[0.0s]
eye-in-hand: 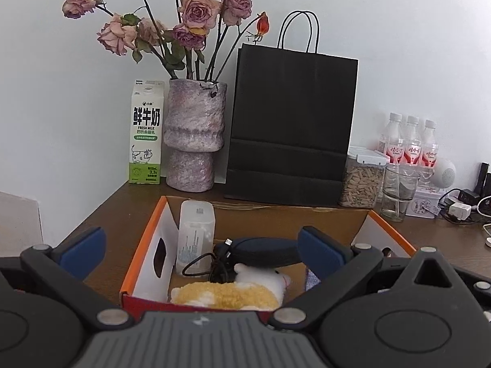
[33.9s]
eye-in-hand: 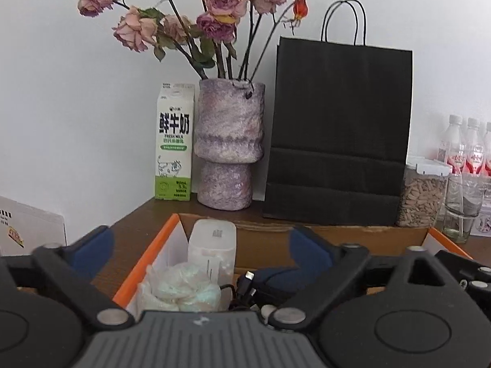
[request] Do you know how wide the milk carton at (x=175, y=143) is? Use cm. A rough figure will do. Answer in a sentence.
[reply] I'd say 7 centimetres.
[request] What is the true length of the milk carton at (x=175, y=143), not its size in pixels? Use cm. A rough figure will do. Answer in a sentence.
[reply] It comes to about 24 centimetres.
